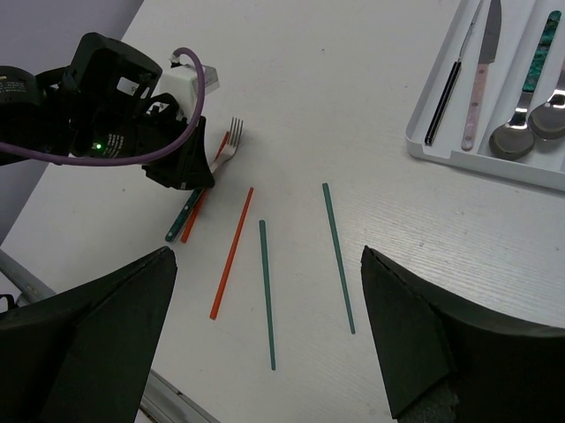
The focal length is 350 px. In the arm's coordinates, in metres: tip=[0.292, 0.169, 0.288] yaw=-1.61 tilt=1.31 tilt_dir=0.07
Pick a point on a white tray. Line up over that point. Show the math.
White tray: at (542, 167)
Where the gripper would land: (371, 320)
Error right in the image ≈ 0.193 m
Error up in the image ≈ 0.145 m
Image right, in the arm's axes = (cos(yaw), sin(yaw)) = (cos(-1.61), sin(-1.61)) = (-0.039, -0.999)
Image up, in the arm's axes = (-sin(yaw), cos(yaw)) = (0.999, -0.039)
Move = error right · image right + error up · image up = 0.193 · (-0.039, -0.999) + 0.145 · (0.999, -0.039) = (0.137, -0.198) m
Goal = tip + move = (0.292, 0.169) + (0.137, -0.198) = (0.429, -0.029) m
Length of the move = √(0.137² + (-0.198)²) = 0.241 m
Already lined up (within 0.02 m)? 0.241 ≥ 0.02, so no
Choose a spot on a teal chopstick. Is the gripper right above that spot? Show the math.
Teal chopstick: at (324, 185)
Where the gripper would land: (371, 320)
Error right in the image ≈ -0.044 m
Error up in the image ≈ 0.171 m
Image right, in the arm's axes = (cos(yaw), sin(yaw)) = (cos(-1.61), sin(-1.61)) = (-0.039, -0.999)
Image up, in the arm's axes = (-sin(yaw), cos(yaw)) = (0.999, -0.039)
Move = error right · image right + error up · image up = -0.044 · (-0.039, -0.999) + 0.171 · (0.999, -0.039) = (0.173, 0.037) m
Goal = tip + move = (0.292, 0.169) + (0.173, 0.037) = (0.465, 0.206) m
Length of the move = √(0.173² + 0.037²) = 0.177 m
Lined up (within 0.02 m)? 0.177 ≥ 0.02, so no
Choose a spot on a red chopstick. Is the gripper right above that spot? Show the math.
Red chopstick: at (244, 213)
Where the gripper would land: (371, 320)
Error right in the image ≈ -0.162 m
Error up in the image ≈ 0.151 m
Image right, in the arm's axes = (cos(yaw), sin(yaw)) = (cos(-1.61), sin(-1.61)) = (-0.039, -0.999)
Image up, in the arm's axes = (-sin(yaw), cos(yaw)) = (0.999, -0.039)
Move = error right · image right + error up · image up = -0.162 · (-0.039, -0.999) + 0.151 · (0.999, -0.039) = (0.157, 0.156) m
Goal = tip + move = (0.292, 0.169) + (0.157, 0.156) = (0.449, 0.325) m
Length of the move = √(0.157² + 0.156²) = 0.221 m
Lined up (within 0.02 m)? 0.221 ≥ 0.02, so no
